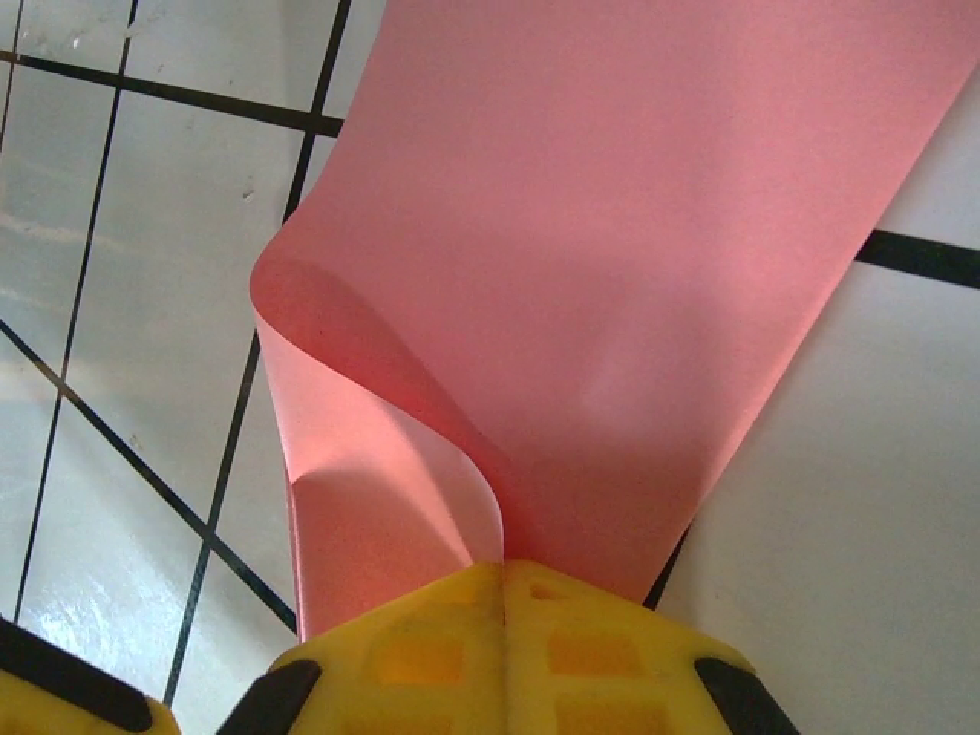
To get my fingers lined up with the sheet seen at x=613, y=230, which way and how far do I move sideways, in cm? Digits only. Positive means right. 1.6
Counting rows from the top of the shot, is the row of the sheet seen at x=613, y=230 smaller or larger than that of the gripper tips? smaller
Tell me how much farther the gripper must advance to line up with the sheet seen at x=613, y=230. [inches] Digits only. 0.8
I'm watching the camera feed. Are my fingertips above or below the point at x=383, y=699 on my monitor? above
